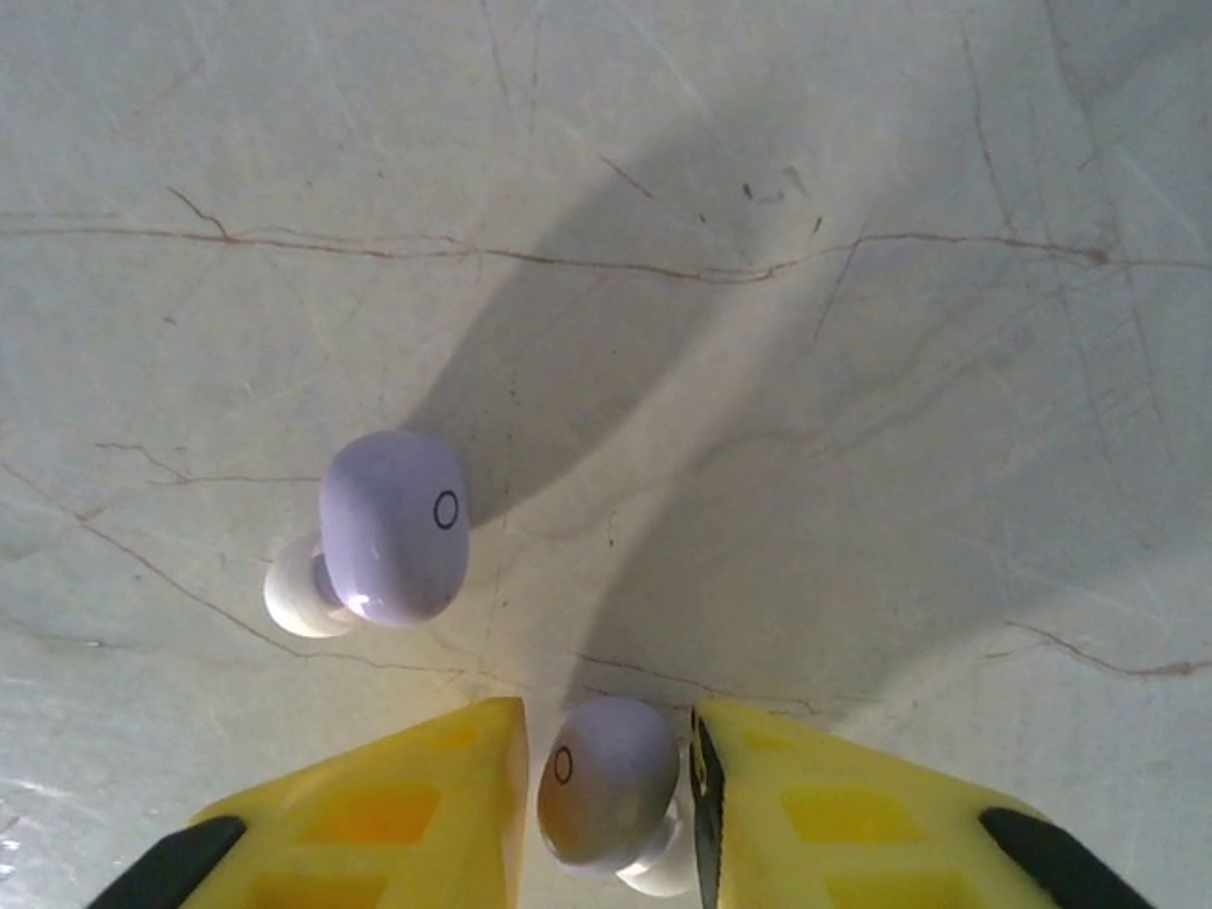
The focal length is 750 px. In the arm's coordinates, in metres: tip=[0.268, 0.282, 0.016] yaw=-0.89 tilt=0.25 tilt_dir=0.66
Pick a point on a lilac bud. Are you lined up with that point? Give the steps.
Lilac bud: pixel (606, 777)
Spot straight below the gripper: (609, 737)
Error right in the image ~ -0.001 m
Error up in the image ~ 0.001 m
Image right, in the arm's axes = (cos(yaw), sin(yaw)) = (cos(-0.89), sin(-0.89)) = (0.629, -0.777)
Image up, in the arm's axes = (-sin(yaw), cos(yaw)) = (0.777, 0.629)
Move = error right * image right + error up * image up = -0.001 * (0.629, -0.777) + 0.001 * (0.777, 0.629) = (0.000, 0.001) m
Target = tip + move = (0.268, 0.282) + (0.000, 0.001) = (0.268, 0.283) m
Distance to move = sqrt(0.000**2 + 0.001**2) = 0.001 m
Lined up (within 0.02 m)? 0.001 < 0.02, so yes
